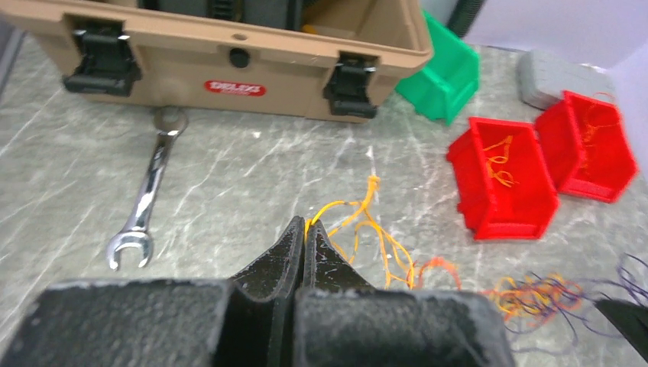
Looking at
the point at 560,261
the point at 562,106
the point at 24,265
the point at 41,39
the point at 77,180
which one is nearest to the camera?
the point at 41,39

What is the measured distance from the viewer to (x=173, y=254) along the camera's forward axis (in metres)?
0.40

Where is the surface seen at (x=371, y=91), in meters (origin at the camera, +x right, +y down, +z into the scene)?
(0.065, -0.126, 0.441)

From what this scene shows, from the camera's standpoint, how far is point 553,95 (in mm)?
626

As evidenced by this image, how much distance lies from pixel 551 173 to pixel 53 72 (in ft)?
2.63

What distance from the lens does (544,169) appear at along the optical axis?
1.621 ft

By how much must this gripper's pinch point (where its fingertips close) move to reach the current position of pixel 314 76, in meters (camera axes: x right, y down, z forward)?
(-0.005, -0.153, 0.258)

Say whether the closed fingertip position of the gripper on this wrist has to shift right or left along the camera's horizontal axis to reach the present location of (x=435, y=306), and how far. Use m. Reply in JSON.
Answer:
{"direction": "right", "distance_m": 0.017}

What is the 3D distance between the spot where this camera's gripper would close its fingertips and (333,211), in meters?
0.32

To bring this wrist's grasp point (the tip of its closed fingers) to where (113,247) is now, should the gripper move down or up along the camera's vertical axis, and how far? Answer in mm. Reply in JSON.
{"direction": "down", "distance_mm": 54}

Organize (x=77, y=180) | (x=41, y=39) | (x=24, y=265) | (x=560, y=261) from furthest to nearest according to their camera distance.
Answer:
(x=560, y=261) > (x=77, y=180) > (x=24, y=265) > (x=41, y=39)

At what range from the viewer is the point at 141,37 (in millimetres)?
311

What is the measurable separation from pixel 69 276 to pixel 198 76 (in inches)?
10.62

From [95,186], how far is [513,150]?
620 mm

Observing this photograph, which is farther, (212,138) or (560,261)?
(560,261)

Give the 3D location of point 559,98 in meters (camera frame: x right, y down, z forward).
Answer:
(0.454, -0.167, 0.626)

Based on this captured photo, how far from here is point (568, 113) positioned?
563 mm

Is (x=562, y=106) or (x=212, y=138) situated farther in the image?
(x=562, y=106)

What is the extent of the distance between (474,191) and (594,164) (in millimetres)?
311

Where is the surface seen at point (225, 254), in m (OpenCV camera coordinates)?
(-0.123, 0.087, 0.412)

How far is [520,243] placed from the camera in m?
0.53

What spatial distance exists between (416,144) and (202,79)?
1.128 ft

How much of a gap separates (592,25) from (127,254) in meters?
0.94

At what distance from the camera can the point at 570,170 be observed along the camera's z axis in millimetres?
539

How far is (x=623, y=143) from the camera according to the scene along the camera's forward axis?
573 millimetres

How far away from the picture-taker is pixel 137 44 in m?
0.32

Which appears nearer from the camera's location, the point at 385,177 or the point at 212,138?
the point at 212,138
